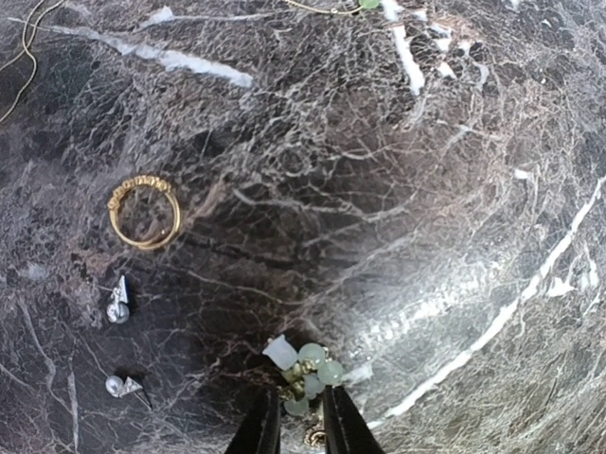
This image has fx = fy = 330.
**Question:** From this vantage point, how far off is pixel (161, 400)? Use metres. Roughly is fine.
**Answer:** 0.10 m

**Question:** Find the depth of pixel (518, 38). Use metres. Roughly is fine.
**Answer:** 0.10 m

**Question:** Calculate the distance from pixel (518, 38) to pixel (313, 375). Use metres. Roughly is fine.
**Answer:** 0.15 m

